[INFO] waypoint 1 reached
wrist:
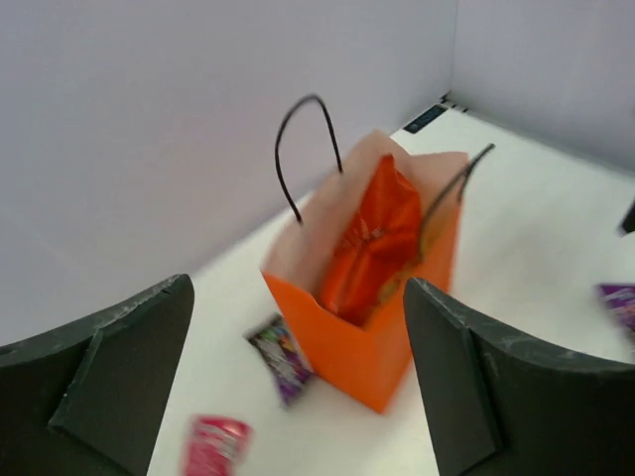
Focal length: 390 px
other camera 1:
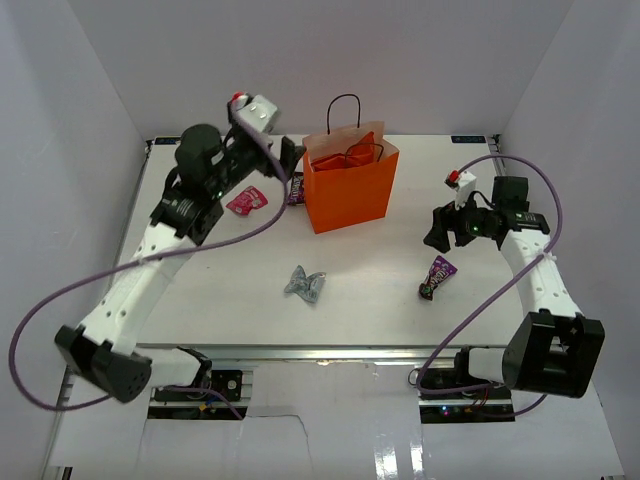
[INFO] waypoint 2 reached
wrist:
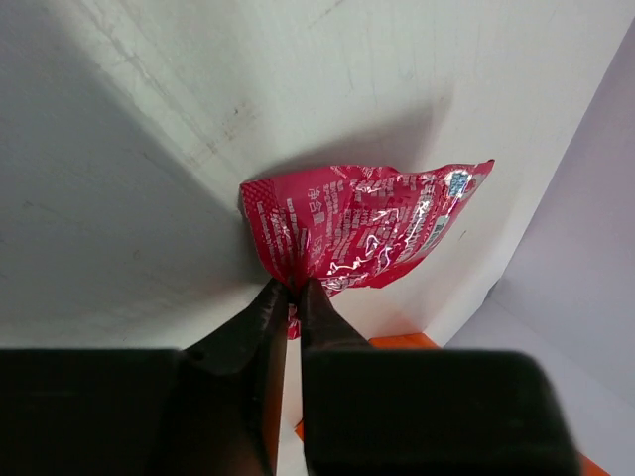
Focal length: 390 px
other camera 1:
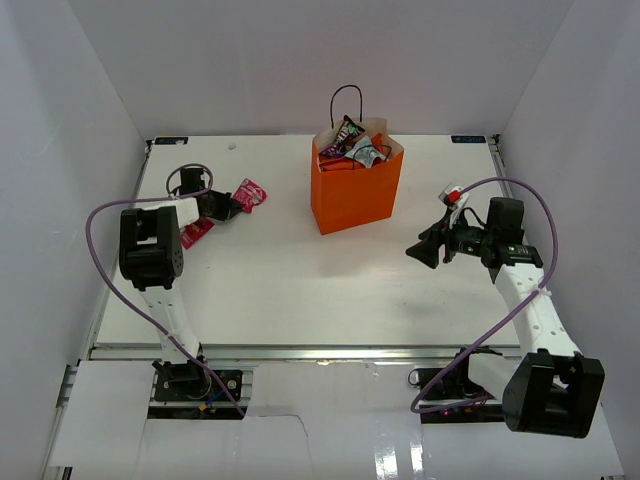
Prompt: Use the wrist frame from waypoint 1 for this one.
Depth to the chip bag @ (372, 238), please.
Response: I'd estimate 353 millimeters.

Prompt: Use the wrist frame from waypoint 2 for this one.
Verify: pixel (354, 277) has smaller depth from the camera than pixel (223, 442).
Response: no

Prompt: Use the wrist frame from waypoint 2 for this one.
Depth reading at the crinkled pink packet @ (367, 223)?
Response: I'd estimate 148 millimeters.

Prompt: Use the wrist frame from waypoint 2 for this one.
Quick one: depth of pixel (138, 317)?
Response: Somewhere near 117 millimeters.

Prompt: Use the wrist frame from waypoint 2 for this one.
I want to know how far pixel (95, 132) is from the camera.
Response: Estimated at 76 millimeters.

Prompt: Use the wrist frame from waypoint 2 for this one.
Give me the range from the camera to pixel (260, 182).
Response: 114 millimeters.

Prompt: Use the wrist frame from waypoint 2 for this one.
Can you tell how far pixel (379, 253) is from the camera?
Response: Roughly 162 millimeters from the viewpoint.

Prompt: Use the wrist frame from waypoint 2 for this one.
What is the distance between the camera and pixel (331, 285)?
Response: I'd say 163 millimeters.

